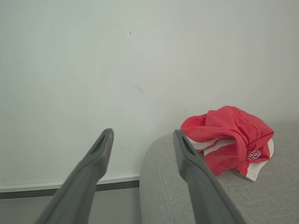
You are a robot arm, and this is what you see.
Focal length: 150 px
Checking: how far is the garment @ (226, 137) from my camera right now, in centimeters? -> 24.0
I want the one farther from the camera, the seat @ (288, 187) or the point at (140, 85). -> point at (140, 85)
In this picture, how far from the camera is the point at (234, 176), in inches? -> 9.8
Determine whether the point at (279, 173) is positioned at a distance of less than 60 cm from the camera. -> yes
